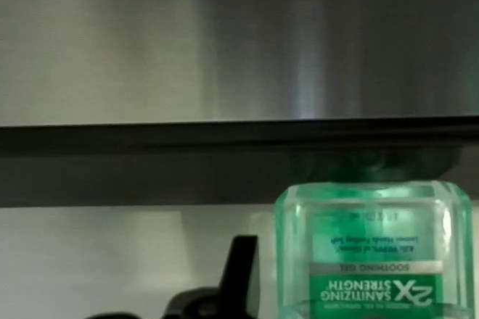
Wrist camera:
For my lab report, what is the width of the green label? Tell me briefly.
About 0.018 m, judging by the image.
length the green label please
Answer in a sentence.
It's about 0.045 m long.
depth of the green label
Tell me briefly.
About 0.181 m from the camera.
